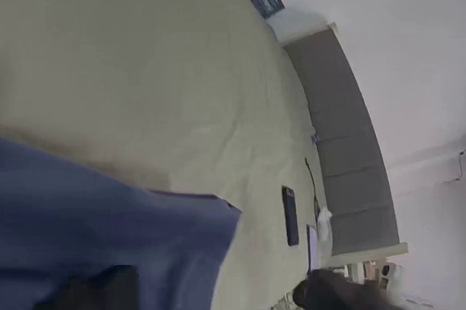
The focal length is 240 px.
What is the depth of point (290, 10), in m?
1.081
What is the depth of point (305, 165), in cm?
83.0
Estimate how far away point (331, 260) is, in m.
0.869
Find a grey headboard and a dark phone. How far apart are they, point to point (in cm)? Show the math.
Grey headboard: at (355, 180), depth ≈ 89.3 cm
Dark phone: at (289, 207), depth ≈ 59.0 cm
Offset in the image plane ≈ 37.4 cm
Depth offset = 89.3 − 59.0 = 30.3 cm
Distance = √(offset in the image plane² + depth offset²) = √(37.4² + 30.3²) = 48.1 cm
